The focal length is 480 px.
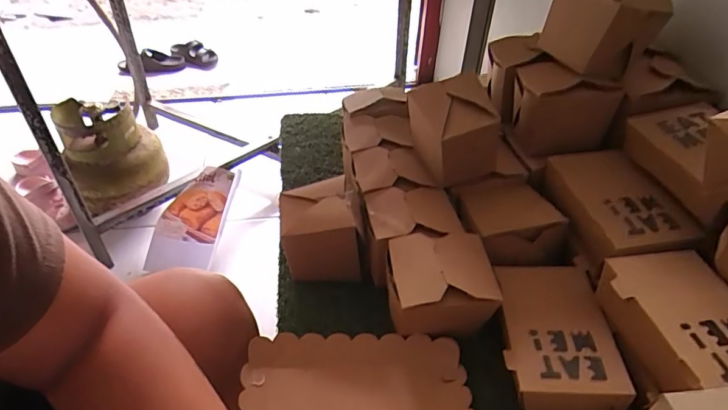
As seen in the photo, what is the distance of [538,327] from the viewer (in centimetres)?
47.8

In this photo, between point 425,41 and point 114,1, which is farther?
point 425,41

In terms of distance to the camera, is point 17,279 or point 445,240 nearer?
point 17,279

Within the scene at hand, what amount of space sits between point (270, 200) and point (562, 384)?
1125mm

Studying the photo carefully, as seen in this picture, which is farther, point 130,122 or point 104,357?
point 130,122

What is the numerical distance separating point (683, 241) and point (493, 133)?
201mm

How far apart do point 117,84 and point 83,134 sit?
1.490 meters

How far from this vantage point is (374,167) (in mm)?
598

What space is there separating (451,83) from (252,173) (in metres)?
0.946

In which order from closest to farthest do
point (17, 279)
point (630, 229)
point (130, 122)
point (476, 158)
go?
point (17, 279)
point (630, 229)
point (476, 158)
point (130, 122)

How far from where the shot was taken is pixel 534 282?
0.517 meters

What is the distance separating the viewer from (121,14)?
1374 millimetres

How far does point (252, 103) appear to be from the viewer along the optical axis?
1.687 m

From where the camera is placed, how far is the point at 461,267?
475 mm

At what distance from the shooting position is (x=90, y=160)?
1.152 meters

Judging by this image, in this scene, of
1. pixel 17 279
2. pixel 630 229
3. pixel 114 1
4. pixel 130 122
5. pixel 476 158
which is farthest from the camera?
pixel 114 1

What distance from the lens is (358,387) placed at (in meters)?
0.470

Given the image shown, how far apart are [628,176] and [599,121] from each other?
0.235 ft

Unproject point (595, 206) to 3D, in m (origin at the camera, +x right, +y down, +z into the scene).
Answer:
(0.239, 0.001, 0.526)

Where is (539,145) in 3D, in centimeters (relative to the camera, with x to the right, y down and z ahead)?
(21.4, -7.3, 61.7)

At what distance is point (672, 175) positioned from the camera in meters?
0.535

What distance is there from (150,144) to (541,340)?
1.089 m

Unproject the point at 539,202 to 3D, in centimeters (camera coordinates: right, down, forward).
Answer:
(19.9, -0.3, 57.1)
